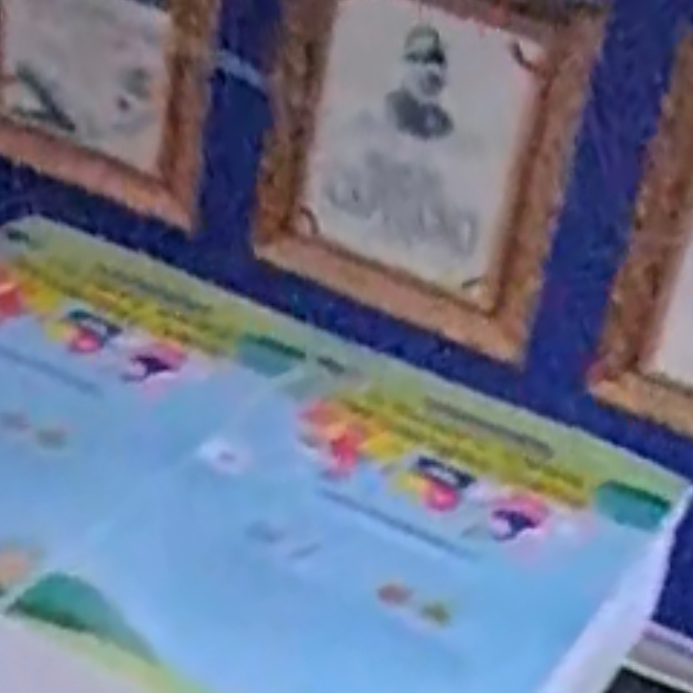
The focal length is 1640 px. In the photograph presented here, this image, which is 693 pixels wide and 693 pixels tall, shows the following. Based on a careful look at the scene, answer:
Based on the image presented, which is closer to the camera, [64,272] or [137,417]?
[137,417]

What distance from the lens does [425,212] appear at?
66.6cm

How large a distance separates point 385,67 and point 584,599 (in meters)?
0.232

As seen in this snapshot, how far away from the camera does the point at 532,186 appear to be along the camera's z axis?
64.3 centimetres

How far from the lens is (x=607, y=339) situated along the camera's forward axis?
25.80 inches

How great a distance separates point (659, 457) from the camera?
0.641 metres

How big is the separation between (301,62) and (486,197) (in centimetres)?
11.9

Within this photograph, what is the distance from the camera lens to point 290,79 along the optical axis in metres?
0.698

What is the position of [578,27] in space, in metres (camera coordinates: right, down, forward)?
(0.086, -0.117, 0.606)

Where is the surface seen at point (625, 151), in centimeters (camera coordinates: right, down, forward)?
(10.7, -7.5, 63.2)

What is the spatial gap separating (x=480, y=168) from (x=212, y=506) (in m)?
0.177

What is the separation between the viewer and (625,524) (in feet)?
1.957

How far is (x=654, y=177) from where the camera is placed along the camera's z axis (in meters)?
0.627

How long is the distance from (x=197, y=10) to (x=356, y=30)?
3.75 inches

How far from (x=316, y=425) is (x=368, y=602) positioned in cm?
9.9

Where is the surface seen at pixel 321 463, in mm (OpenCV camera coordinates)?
(-9, 44, 616)

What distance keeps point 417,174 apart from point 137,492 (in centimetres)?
17.9

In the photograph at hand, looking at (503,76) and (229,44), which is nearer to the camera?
(503,76)

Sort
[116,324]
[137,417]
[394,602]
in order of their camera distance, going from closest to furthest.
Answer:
1. [394,602]
2. [137,417]
3. [116,324]

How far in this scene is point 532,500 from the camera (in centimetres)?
61.5

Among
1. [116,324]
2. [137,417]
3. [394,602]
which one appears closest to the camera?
[394,602]

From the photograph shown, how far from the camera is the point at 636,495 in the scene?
61.1cm

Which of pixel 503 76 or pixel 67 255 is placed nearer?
pixel 503 76
